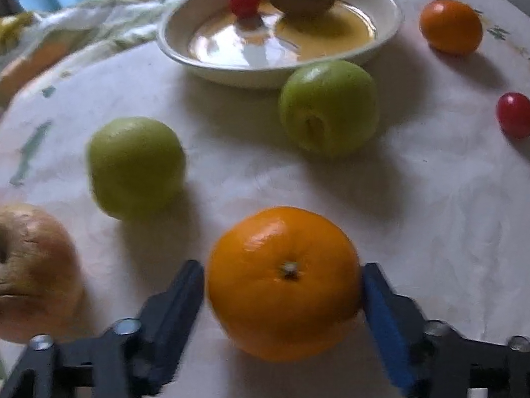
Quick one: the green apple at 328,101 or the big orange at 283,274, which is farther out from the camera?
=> the green apple
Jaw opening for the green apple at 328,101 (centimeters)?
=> 5 cm
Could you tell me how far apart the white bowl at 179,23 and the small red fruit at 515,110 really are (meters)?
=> 0.28 m
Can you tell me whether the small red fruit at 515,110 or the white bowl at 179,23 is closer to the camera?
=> the small red fruit
